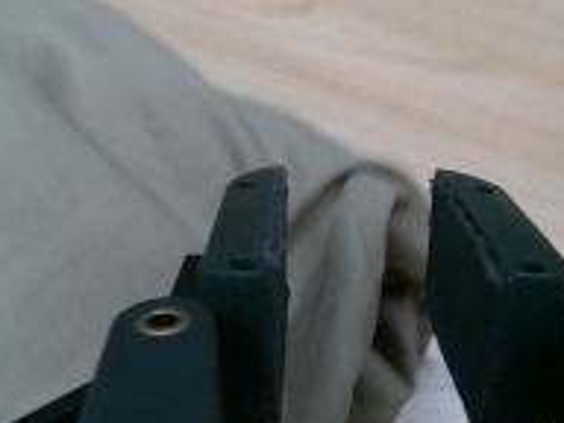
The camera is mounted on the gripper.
Let me know the depth of the spot at pixel (183, 39). [cm]
Answer:
22.7 centimeters
At what distance from the camera does the spot at pixel (39, 306) appear, in cm?
Answer:
16.8 centimeters
Ranking the spot at pixel (274, 60) and the spot at pixel (22, 312) by distance from the camera, which comes out farther?
Answer:
the spot at pixel (274, 60)
Depth reading at the spot at pixel (445, 415), in cm?
Answer:
14.9 centimeters
Please give distance of the spot at pixel (453, 289) from the spot at pixel (274, 60). [cm]
Answer:
14.5 centimeters
Say whether the spot at pixel (489, 189) is located less than 14 centimeters from the camera that shot this. Return a boolean.
Answer:
true
Estimate how far from the lens the spot at pixel (453, 289) is. [cm]
Answer:
9.1 centimeters
